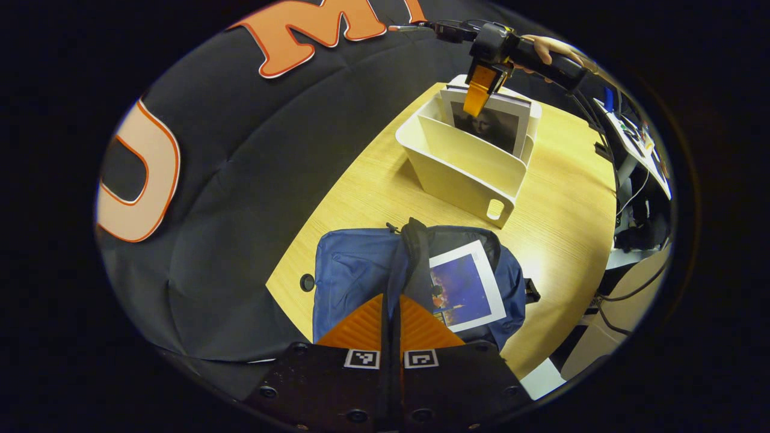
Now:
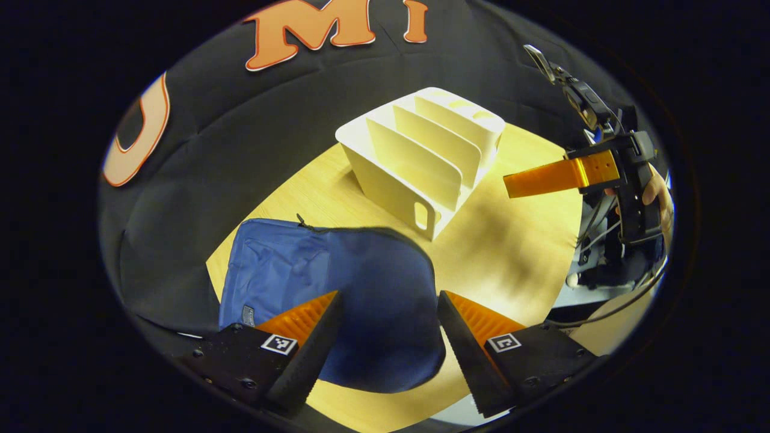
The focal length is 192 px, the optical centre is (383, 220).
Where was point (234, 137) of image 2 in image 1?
[272, 154]
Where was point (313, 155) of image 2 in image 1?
[353, 157]
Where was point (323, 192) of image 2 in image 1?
[378, 193]
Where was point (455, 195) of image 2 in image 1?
[519, 183]
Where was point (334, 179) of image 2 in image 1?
[385, 178]
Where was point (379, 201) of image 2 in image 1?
[444, 196]
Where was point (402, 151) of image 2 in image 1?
[461, 147]
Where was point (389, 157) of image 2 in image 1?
[445, 152]
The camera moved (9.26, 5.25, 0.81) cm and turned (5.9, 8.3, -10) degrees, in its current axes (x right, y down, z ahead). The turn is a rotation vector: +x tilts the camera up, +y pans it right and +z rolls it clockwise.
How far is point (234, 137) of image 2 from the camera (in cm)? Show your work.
Same point in image 1: (272, 154)
Lens distortion: too large to triangulate
Depth by eye ≈ 30.4 cm
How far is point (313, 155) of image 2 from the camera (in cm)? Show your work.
Same point in image 1: (353, 157)
Lens distortion: too large to triangulate
Depth by eye ≈ 56.9 cm
